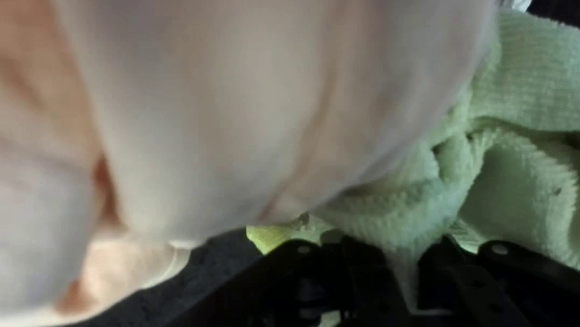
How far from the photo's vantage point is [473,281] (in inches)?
3.78

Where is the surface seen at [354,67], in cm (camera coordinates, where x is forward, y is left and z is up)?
(9.2, -1.5, 2.3)

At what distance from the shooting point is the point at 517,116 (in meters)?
0.11

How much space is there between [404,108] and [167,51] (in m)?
0.06

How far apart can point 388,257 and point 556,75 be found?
0.223 ft

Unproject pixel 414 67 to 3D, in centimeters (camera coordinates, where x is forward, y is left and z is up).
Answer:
(9.3, -3.0, 2.3)

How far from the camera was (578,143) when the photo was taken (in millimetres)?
112

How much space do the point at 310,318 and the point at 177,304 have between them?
176mm

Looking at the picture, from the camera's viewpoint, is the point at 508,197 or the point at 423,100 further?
the point at 508,197

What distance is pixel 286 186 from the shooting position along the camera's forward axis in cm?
10.3

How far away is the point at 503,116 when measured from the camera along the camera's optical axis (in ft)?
0.36

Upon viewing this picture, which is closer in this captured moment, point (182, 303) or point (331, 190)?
point (331, 190)

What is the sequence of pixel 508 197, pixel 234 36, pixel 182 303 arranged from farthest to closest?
1. pixel 182 303
2. pixel 508 197
3. pixel 234 36

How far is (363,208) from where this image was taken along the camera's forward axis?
11.3cm

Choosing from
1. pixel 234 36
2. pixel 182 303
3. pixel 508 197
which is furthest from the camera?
pixel 182 303

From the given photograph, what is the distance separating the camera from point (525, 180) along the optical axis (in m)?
0.12

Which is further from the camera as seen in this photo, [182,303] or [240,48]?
[182,303]

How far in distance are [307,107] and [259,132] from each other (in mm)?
13

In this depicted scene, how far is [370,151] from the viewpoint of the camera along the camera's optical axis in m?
0.10

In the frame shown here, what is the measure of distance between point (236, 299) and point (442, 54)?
0.08m

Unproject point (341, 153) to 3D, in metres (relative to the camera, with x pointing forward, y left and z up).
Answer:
(0.098, -0.013, 0.003)

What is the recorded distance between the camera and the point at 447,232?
0.13 m

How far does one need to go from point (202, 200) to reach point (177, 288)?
191mm
